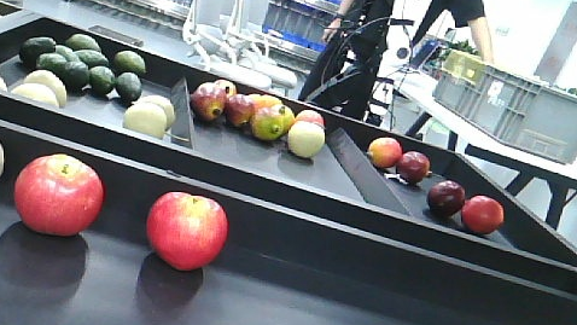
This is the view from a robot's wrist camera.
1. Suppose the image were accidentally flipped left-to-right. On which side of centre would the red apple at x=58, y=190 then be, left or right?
right
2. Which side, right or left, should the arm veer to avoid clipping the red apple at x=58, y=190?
right
